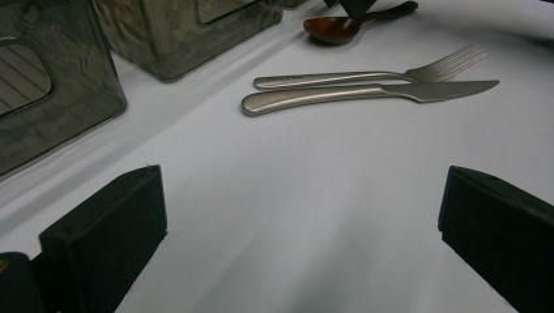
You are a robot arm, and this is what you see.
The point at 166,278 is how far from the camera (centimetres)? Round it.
12cm
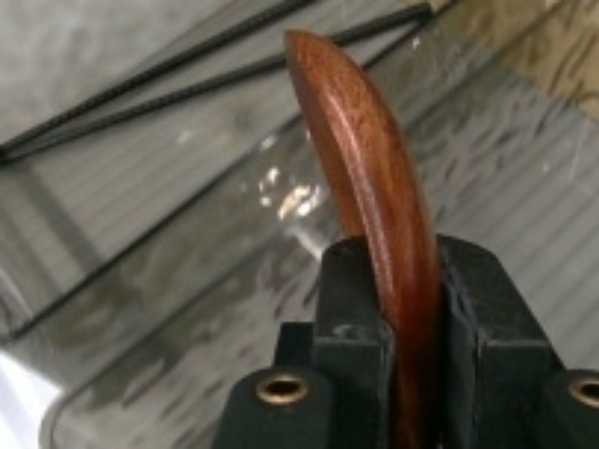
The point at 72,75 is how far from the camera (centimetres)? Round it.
33cm
